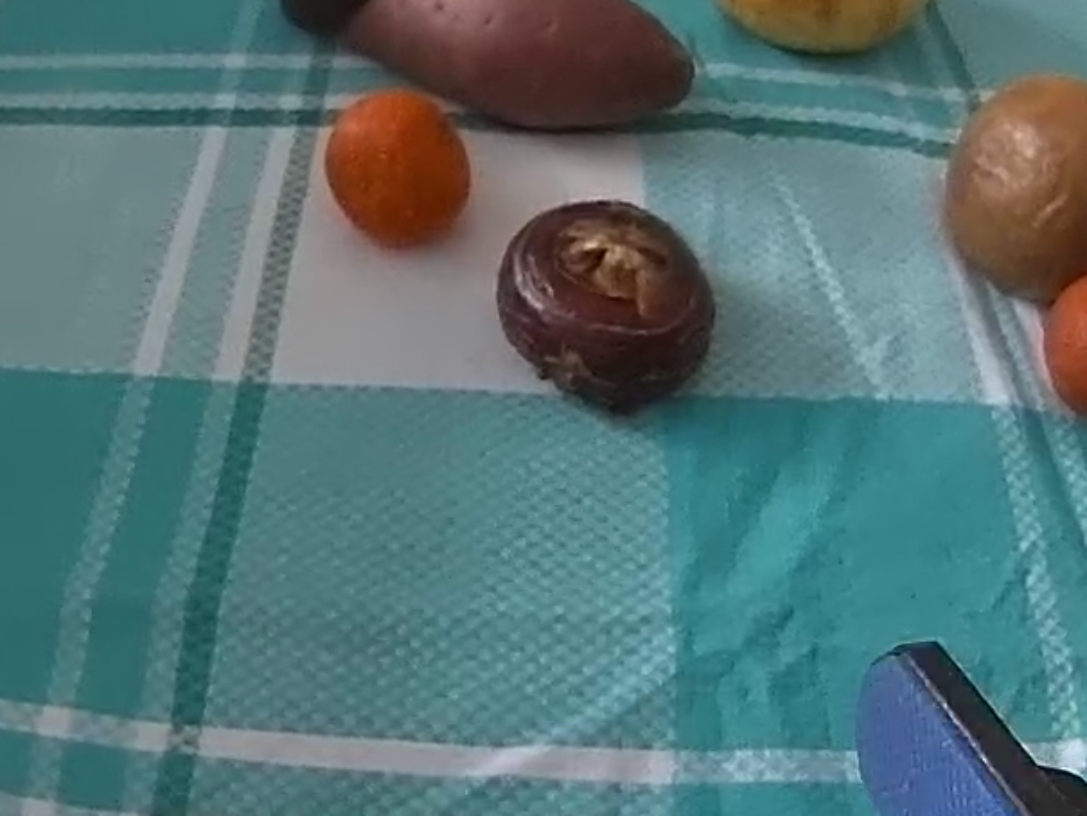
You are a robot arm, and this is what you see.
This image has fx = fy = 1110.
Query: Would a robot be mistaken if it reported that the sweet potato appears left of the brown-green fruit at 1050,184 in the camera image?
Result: no
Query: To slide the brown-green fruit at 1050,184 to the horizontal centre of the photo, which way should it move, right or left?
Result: left
